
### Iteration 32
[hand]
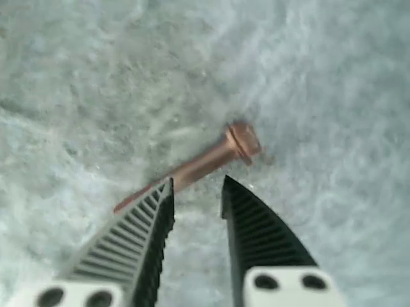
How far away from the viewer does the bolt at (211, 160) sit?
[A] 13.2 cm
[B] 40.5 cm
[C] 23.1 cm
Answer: [A] 13.2 cm
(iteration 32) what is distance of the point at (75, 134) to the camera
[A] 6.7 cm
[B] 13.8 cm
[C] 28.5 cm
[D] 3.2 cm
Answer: [B] 13.8 cm

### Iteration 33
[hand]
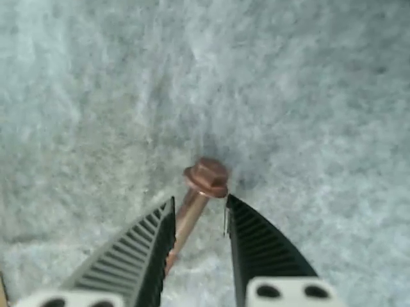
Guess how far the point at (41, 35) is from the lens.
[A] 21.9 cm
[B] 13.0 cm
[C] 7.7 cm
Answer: [B] 13.0 cm
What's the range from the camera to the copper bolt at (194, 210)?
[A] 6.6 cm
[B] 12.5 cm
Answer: [B] 12.5 cm

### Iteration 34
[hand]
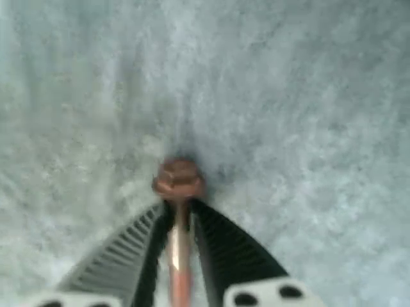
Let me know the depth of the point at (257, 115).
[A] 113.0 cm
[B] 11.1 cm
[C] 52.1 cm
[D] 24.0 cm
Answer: [B] 11.1 cm

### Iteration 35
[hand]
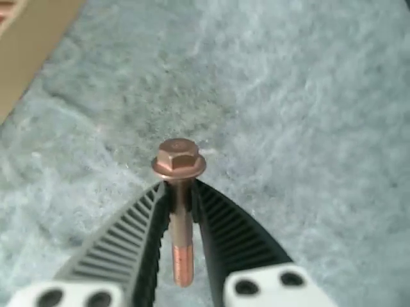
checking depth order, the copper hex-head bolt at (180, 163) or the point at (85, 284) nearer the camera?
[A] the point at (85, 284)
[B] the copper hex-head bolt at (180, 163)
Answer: [A] the point at (85, 284)
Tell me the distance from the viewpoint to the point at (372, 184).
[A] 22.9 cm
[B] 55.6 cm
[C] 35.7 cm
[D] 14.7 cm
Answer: [D] 14.7 cm
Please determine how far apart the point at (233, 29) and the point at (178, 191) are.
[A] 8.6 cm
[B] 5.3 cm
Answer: [A] 8.6 cm
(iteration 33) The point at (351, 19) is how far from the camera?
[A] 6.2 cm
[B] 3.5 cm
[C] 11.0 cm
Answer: [C] 11.0 cm
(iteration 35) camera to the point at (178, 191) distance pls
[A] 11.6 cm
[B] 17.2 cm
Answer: [A] 11.6 cm
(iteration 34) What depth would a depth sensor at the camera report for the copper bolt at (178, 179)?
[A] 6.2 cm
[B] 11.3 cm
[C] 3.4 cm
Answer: [B] 11.3 cm
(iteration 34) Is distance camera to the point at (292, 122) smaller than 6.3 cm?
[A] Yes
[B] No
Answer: [B] No
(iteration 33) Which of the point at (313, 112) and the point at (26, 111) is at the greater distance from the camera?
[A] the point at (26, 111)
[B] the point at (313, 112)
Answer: [A] the point at (26, 111)
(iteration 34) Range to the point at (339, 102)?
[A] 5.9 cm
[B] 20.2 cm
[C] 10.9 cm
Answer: [C] 10.9 cm
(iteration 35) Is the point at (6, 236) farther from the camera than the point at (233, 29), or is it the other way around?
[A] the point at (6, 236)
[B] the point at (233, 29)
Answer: [A] the point at (6, 236)
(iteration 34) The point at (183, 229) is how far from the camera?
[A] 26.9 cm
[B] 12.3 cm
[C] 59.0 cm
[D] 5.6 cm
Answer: [B] 12.3 cm
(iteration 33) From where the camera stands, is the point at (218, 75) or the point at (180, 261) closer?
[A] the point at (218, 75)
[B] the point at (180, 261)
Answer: [A] the point at (218, 75)
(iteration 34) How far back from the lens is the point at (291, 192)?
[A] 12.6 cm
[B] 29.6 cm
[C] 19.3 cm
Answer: [A] 12.6 cm
